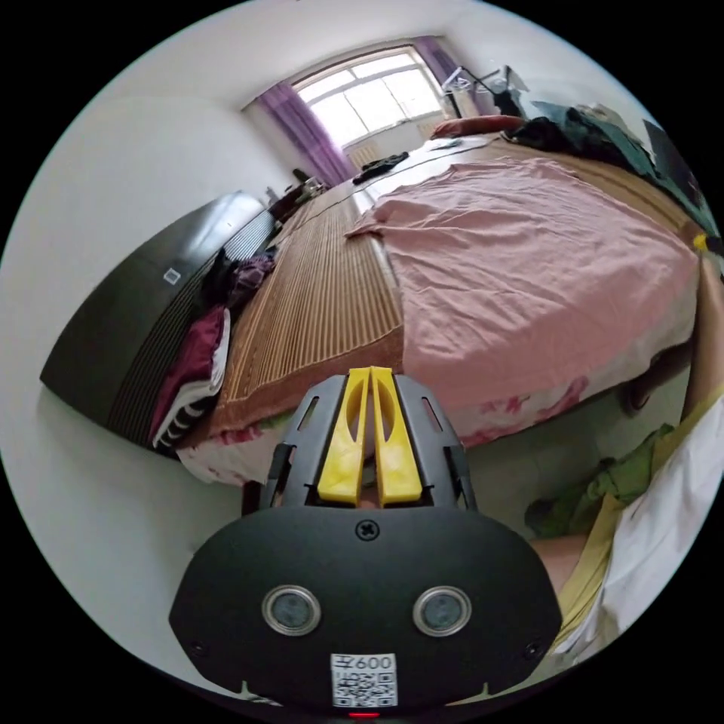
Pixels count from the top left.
Depth estimate for pixel (x=394, y=194), please. A rough figure will do. Tell me briefly.
I'd say 71 centimetres.

Range to pixel (x=234, y=343)? A rough figure will do. Tell me briefly.
Around 70 centimetres.

Which of these is closer to the viewer: pixel (x=195, y=401) or pixel (x=431, y=366)? Tell me briefly.
pixel (x=431, y=366)

